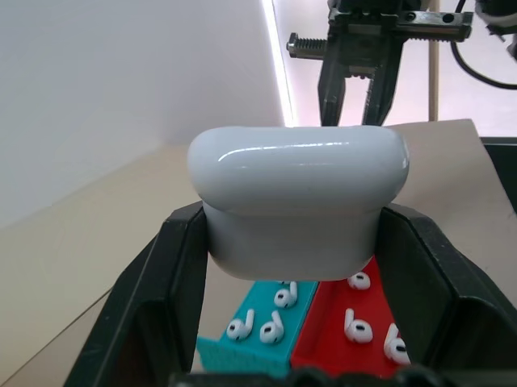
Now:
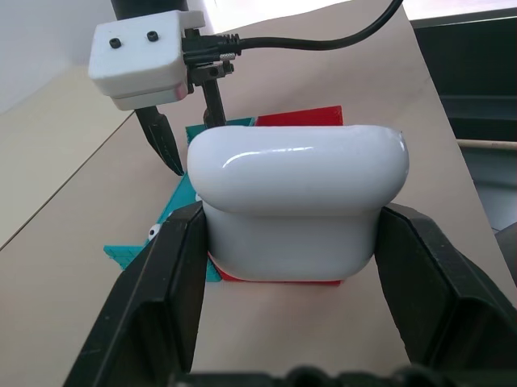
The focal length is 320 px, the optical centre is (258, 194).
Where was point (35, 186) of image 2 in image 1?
[124, 251]
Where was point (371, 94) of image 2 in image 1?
[450, 222]
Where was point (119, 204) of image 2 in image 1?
hidden
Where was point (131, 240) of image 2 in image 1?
[210, 326]
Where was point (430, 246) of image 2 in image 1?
on the gripper
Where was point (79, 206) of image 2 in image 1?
hidden
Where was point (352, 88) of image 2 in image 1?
[429, 212]
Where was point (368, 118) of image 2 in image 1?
hidden
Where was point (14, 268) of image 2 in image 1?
hidden
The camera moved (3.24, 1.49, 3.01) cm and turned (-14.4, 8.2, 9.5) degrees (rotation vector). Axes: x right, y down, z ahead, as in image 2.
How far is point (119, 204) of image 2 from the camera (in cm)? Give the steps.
Same point in image 1: hidden, so can't triangulate
Depth by eye ≈ 28.9 cm
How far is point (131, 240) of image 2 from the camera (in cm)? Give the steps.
Same point in image 1: (210, 326)
Lens distortion: small
Without the rotation = (210, 326) rotated by (14.4, -8.2, -9.5) degrees = (182, 251)
Disparity in x = 182 − 131 = 51 px
Pixels from centre = 182 − 258 = -76 px
Depth = (focal length × move right − pixels from centre × move ahead) ÷ disparity = (320 × 3.24 − (-76) × 3.01) ÷ 51 = (1036.8 − (-228.76)) ÷ 51 = 1265.56 ÷ 51 = 24.8 cm
